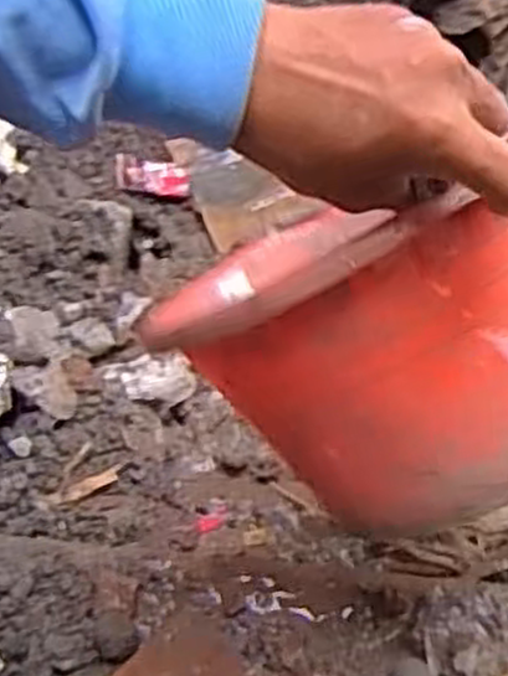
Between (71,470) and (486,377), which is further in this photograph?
(71,470)

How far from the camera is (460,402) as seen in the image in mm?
447

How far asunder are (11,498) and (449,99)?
51.2cm

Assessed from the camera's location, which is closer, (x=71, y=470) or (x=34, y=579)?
(x=34, y=579)

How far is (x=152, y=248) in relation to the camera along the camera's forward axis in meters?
1.03

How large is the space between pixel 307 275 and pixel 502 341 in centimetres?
10.5

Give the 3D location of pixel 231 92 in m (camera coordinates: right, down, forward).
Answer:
(-0.008, -0.091, 0.365)

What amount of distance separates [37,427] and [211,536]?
6.55 inches

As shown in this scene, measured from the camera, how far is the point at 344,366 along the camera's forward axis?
439 mm

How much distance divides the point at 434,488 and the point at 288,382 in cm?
9.2

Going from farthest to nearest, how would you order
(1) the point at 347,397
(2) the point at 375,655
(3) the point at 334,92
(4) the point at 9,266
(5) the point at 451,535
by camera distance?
(4) the point at 9,266, (5) the point at 451,535, (2) the point at 375,655, (1) the point at 347,397, (3) the point at 334,92

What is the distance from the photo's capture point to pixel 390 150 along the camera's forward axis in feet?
1.22

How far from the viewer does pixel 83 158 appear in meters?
1.05

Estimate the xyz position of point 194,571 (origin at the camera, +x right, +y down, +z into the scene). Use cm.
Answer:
(-4.3, 16.8, 68.8)

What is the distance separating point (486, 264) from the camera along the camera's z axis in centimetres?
43.9

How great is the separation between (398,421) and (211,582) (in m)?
0.29

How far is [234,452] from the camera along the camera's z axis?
0.86m

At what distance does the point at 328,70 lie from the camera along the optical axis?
1.209 ft

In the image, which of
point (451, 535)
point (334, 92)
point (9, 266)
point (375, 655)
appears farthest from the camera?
point (9, 266)

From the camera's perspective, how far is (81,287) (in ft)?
3.07

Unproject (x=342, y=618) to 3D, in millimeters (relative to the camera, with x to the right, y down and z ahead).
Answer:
(61, 195, 659)

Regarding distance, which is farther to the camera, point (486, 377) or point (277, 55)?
point (486, 377)

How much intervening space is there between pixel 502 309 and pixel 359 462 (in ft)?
0.33
